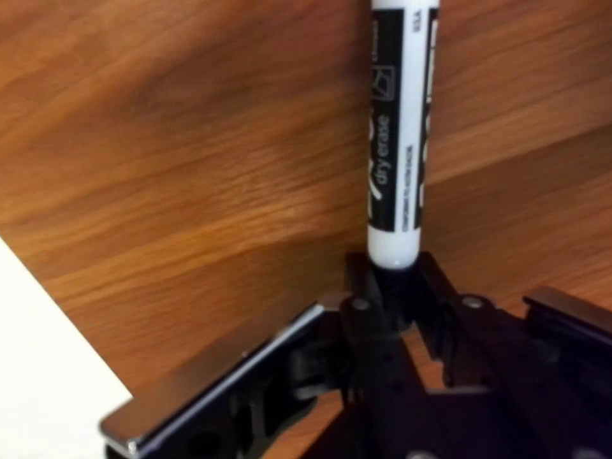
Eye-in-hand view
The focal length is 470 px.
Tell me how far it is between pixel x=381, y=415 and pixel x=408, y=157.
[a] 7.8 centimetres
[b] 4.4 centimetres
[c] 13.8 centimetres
[a]
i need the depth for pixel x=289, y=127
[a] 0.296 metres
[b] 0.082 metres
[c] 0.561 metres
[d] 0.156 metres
[d]
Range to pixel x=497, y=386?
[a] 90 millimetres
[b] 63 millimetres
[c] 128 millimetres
[a]
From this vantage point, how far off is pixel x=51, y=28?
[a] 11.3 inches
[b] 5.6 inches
[b]
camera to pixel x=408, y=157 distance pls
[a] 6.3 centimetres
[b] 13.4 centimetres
[b]
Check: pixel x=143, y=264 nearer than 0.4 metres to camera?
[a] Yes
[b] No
[a]
